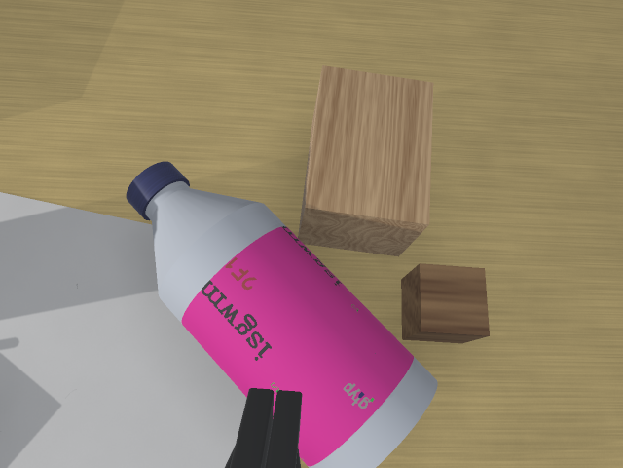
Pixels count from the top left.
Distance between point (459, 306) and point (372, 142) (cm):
9.6
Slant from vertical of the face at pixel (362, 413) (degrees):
81
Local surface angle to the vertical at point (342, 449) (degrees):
55
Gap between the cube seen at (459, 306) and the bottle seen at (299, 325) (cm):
1.3
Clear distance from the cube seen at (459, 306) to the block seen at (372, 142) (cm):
1.4
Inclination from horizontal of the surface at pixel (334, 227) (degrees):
90
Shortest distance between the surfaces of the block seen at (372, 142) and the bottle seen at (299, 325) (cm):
0.9
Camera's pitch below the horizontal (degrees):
70
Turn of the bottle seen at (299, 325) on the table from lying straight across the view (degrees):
46
